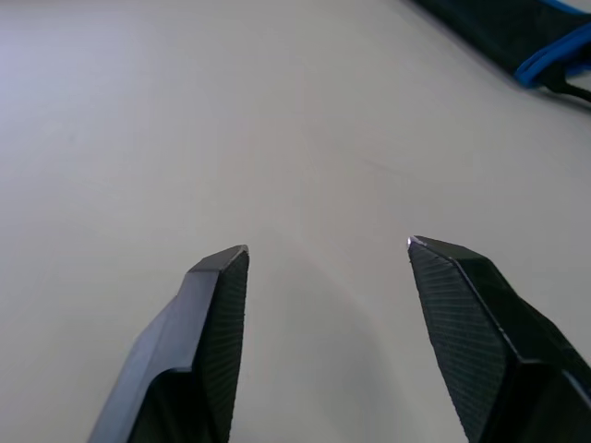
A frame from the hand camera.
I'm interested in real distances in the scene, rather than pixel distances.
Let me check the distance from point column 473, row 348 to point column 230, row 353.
I get 4.6 cm.
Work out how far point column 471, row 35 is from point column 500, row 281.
I get 23.6 cm.
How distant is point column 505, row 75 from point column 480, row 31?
3.5 cm or so.
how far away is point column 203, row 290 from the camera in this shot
6.9 cm from the camera.
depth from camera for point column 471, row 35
I'd estimate 24.3 cm.
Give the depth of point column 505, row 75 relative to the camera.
About 23.2 cm from the camera.
